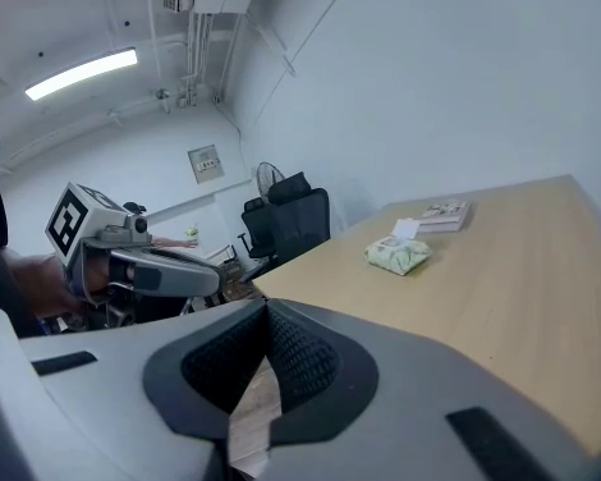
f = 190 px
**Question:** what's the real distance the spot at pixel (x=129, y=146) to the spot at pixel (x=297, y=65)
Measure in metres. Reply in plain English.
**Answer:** ~2.73m

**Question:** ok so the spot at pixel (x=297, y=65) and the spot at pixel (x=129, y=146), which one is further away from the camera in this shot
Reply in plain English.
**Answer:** The spot at pixel (x=129, y=146) lies farther out.

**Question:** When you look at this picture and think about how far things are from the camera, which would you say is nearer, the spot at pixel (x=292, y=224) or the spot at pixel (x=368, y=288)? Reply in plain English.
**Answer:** The spot at pixel (x=368, y=288), by the look of it.

